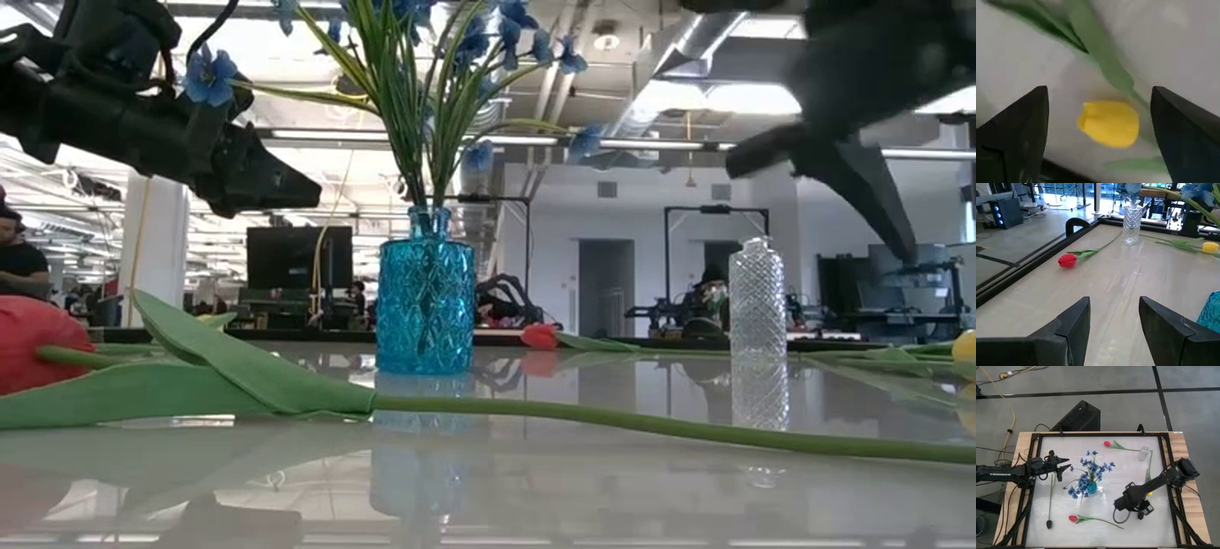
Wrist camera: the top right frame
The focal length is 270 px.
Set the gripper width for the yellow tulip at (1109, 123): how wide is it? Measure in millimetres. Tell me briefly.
Looks like 48 mm.

